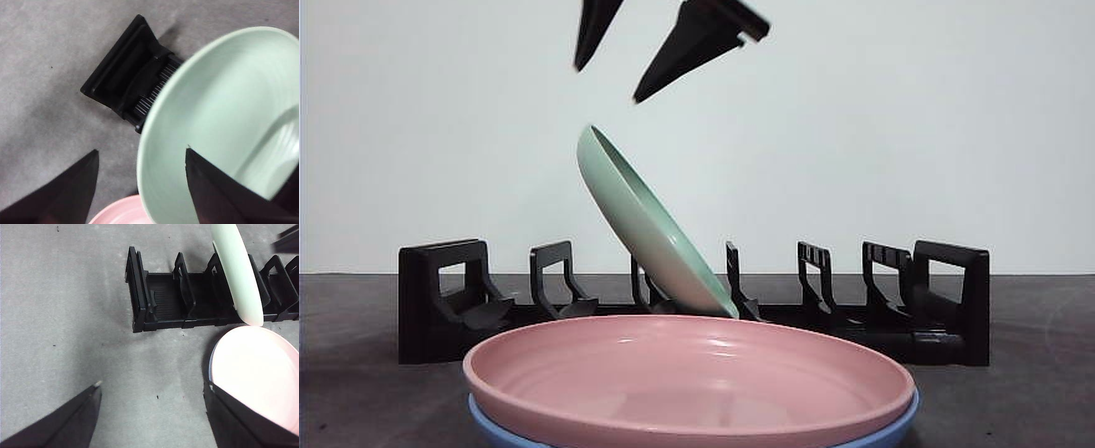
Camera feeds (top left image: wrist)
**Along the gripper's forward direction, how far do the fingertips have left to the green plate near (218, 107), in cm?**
Approximately 8.7 cm.

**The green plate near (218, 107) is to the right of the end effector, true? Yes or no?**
yes

